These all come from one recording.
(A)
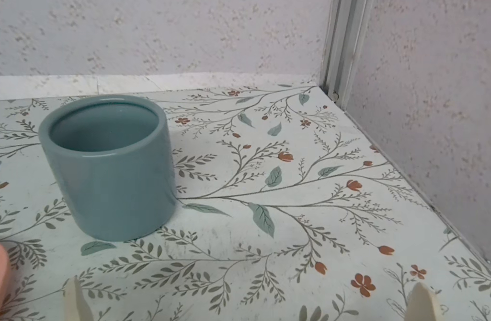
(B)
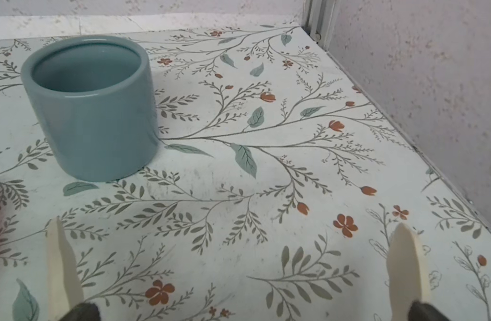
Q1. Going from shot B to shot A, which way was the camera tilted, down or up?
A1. up

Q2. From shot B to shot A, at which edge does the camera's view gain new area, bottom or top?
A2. top

